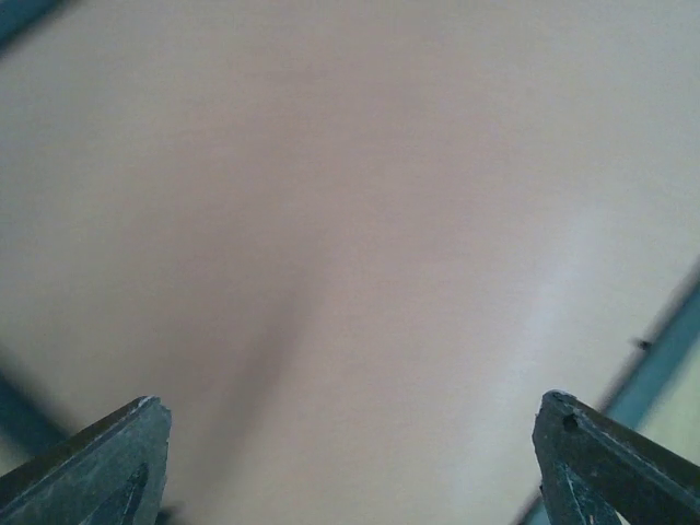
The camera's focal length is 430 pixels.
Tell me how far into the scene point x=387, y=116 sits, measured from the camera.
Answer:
22.5 cm.
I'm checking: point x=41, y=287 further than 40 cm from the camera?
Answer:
No.
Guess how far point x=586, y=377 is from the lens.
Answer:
21.9 cm.
